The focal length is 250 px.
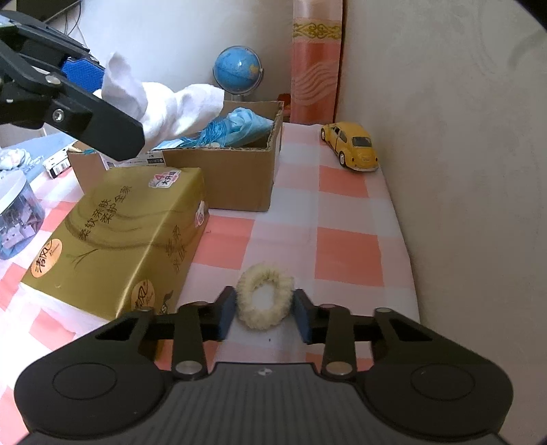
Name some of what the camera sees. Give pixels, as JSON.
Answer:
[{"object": "fluffy cream ring", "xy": [265, 300]}]

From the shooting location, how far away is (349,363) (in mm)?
58

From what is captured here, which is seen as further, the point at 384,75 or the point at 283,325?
the point at 384,75

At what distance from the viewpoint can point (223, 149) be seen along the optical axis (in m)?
0.188

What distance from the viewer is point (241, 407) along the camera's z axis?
0.042 m

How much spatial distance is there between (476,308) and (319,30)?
0.764 m

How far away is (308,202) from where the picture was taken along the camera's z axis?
0.246 meters

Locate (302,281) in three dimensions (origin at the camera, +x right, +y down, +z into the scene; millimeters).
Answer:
(26, 34, 180)

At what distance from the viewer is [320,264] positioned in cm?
19.1

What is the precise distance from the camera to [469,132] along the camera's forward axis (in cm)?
11.8

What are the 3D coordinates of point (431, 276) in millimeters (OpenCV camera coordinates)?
(124, 31, 161)

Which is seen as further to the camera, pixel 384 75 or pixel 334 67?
pixel 334 67

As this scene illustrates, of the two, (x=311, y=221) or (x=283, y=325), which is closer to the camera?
(x=283, y=325)

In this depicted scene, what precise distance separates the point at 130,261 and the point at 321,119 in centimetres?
78.1

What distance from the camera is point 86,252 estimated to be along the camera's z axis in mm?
121

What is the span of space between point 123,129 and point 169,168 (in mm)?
104

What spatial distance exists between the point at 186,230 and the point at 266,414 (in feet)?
0.492

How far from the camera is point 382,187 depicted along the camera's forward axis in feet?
0.890
